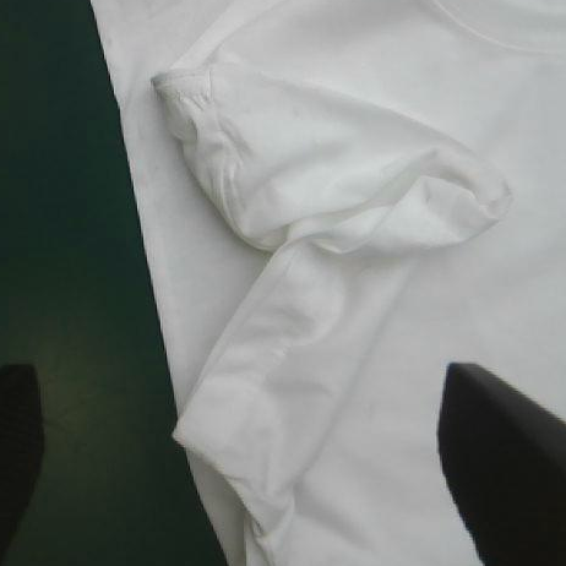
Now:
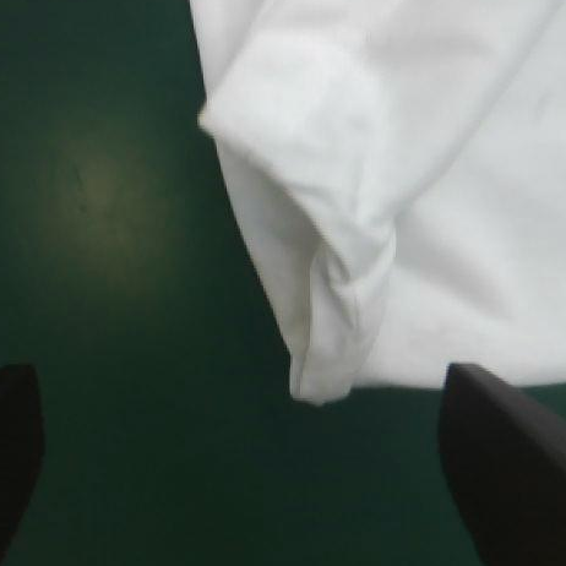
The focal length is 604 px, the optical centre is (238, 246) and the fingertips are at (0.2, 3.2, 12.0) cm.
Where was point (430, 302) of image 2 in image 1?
[321, 541]
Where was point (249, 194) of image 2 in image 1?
[203, 470]
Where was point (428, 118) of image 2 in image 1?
[302, 427]
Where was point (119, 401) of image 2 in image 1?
out of view
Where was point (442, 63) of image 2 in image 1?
[307, 395]
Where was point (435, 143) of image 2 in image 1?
[308, 443]
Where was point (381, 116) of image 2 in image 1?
[277, 426]
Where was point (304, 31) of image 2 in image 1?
[231, 377]
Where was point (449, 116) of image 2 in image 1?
[313, 427]
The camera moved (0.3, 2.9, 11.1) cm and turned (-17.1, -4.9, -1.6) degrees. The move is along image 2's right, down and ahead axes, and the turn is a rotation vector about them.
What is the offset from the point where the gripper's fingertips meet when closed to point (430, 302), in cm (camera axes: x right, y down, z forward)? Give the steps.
Match in image 1: (321, 541)
Lens distortion: small
Corrected for the turn = (321, 541) rotated by (17.1, 4.9, 1.6) degrees = (359, 346)
Disparity in x = 359 - 430 = -71 px
Pixels from centre = 359 - 238 = 121 px
Depth = (focal length · move right - pixels from centre · move ahead) / disparity = (604 · 0.3 - 121 · 11.1) / (-71) = (181.2 - 1343.1) / (-71) = -1161.9 / (-71) = 16.4 cm
Right of the camera = (x - centre x) · depth / focal length = (430 - 238) · 16.4 / 604 = 5.2 cm
Down from the camera = (y - centre y) · depth / focal length = (302 - 246) · 16.4 / 604 = 1.5 cm
From the fingertips = (right, down, depth) - fingertips = (5.2, 1.5, 16.4) - (0.2, 3.2, 12.0) = (5.0, -1.7, 4.4) cm
If I closed now, would that point be between the fingertips? no
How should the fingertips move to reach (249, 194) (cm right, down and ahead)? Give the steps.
Match in image 1: (203, 470)
Lens distortion: small
Corrected for the turn = (203, 470) rotated by (17.1, 4.9, 1.6) degrees = (252, 280)
Disparity in y = 280 - 194 = 86 px
Pixels from centre = 280 - 246 = 34 px
Depth = (focal length · move down - pixels from centre · move ahead) / disparity = (604 · 2.9 - 34 · 11.1) / 86 = (1751.6 - 377.4) / 86 = 1374.2 / 86 = 16.0 cm
Right of the camera = (x - centre x) · depth / focal length = (249 - 238) · 16.0 / 604 = 0.3 cm
Down from the camera = (y - centre y) · depth / focal length = (194 - 246) · 16.0 / 604 = -1.4 cm
From the fingertips = (right, down, depth) - fingertips = (0.3, -1.4, 16.0) - (0.2, 3.2, 12.0) = (0.1, -4.6, 4.0) cm
If I closed now, would that point be between the fingertips? no
